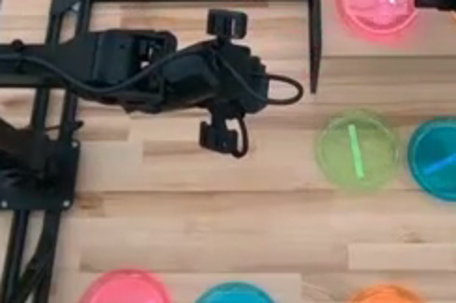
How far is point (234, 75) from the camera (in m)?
0.635
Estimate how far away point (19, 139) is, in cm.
88.1
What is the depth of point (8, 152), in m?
0.855
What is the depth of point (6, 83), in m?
0.638
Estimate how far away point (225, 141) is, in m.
0.754
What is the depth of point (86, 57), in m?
0.618
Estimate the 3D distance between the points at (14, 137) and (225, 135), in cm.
34.2
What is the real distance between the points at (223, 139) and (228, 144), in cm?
1.0
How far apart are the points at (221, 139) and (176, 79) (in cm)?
14.7
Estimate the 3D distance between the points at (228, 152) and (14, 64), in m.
0.271
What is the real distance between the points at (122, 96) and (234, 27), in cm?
17.6
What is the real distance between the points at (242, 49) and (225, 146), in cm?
12.6
